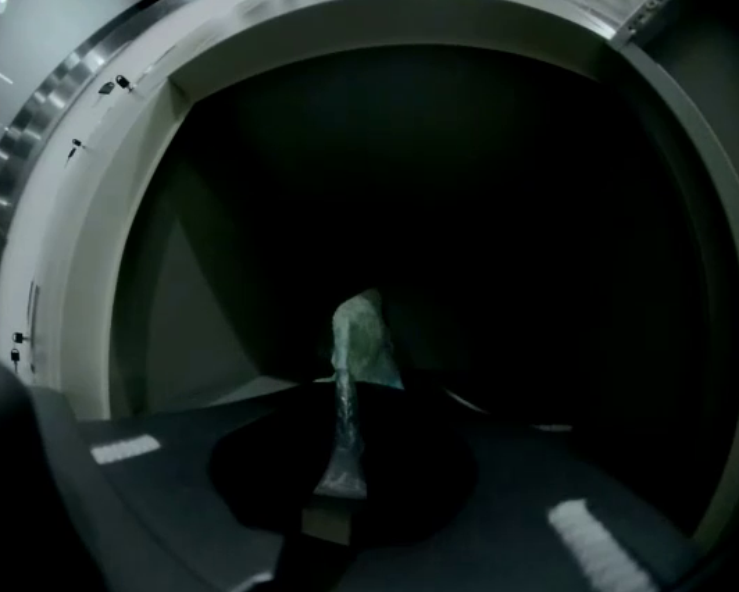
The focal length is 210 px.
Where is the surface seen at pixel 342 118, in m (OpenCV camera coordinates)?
(-0.014, -0.108, 0.102)

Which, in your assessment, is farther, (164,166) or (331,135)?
(331,135)

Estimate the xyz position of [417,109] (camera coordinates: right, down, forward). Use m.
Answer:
(0.030, -0.106, 0.094)

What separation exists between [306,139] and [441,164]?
10.0cm

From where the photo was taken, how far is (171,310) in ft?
0.32

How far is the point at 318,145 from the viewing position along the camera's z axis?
123 millimetres

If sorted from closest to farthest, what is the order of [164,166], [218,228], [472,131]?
[164,166], [472,131], [218,228]

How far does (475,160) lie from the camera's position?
0.424 feet

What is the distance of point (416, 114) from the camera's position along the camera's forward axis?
3.87 inches

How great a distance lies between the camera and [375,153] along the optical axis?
132 millimetres

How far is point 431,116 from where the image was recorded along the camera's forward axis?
0.10 m

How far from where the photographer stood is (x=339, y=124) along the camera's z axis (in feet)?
0.35

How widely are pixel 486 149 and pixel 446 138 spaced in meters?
0.03

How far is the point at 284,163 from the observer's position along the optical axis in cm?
13.7

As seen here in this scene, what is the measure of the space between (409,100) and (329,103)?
4.5 cm

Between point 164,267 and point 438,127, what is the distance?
7.40 inches

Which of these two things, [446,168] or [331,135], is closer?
[331,135]
